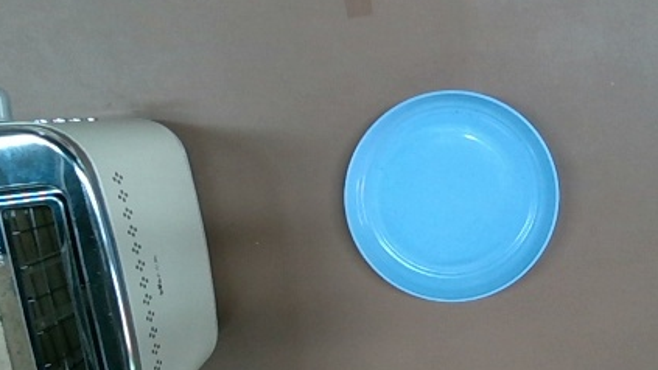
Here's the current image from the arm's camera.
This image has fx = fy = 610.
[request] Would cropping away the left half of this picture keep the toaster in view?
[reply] no
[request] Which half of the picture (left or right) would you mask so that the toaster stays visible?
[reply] right
